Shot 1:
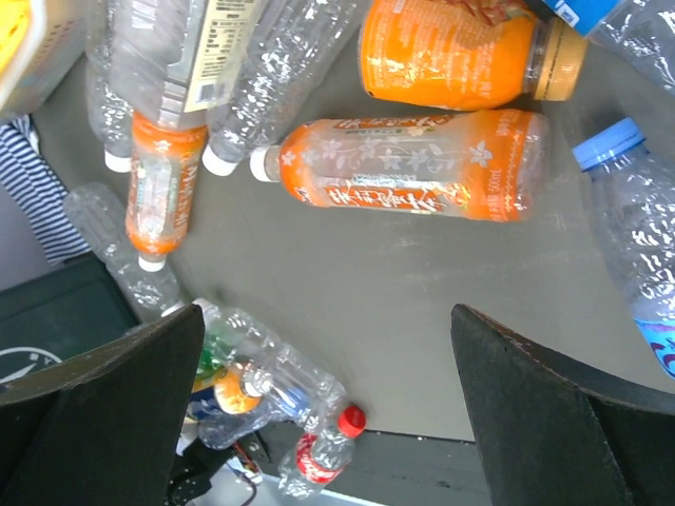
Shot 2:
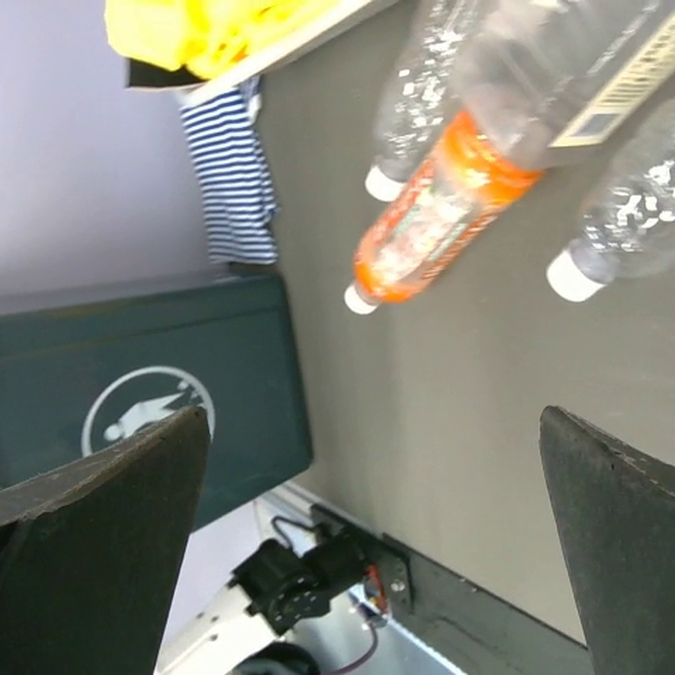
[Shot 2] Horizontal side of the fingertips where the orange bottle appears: right
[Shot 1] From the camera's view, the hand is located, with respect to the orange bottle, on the left.
